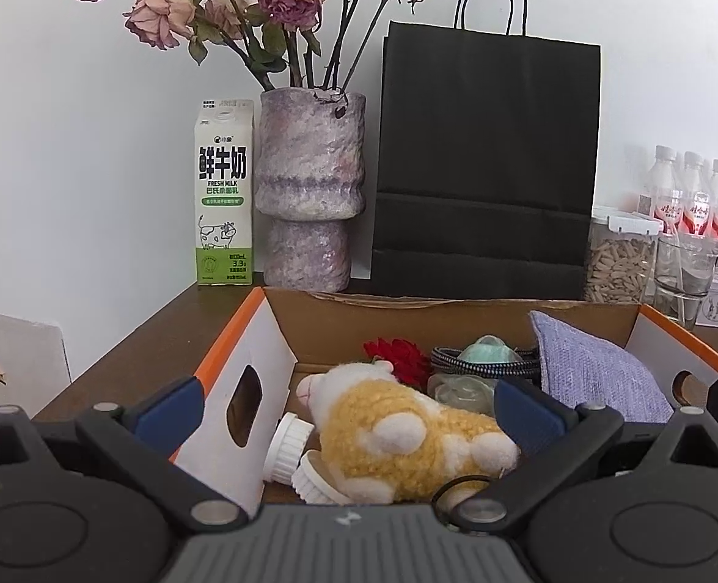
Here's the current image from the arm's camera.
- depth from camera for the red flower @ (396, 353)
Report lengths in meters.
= 0.319
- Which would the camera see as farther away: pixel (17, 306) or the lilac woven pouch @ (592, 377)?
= pixel (17, 306)
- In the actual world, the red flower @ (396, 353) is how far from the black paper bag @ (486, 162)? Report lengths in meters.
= 0.281
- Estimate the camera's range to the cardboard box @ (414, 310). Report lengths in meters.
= 0.354
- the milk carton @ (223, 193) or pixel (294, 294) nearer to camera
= pixel (294, 294)
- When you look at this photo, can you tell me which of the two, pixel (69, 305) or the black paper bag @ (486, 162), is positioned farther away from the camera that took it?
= pixel (69, 305)
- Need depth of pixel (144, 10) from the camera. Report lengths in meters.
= 0.346
